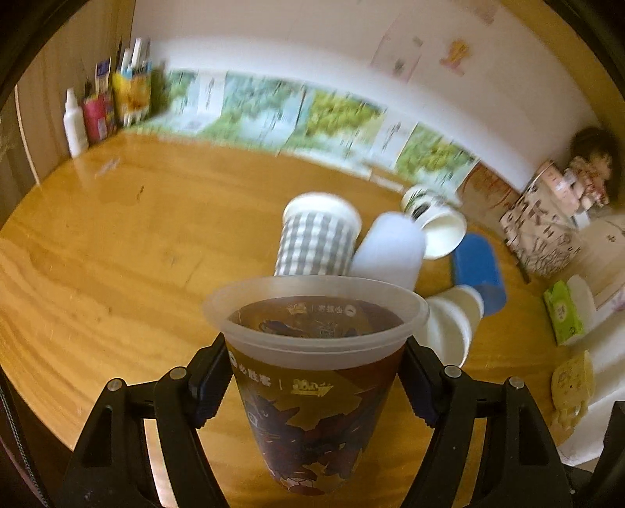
Seen from the camera, pixel [238, 248] lies at a depth of 225 millimetres.
The depth of pixel [382, 123] is 373 millimetres.
Pixel [316, 256] sits 169 millimetres from the camera.
The photo places pixel [416, 195] at a depth of 292 millimetres.
The camera's distance to pixel [128, 158] comes out to 265 millimetres.
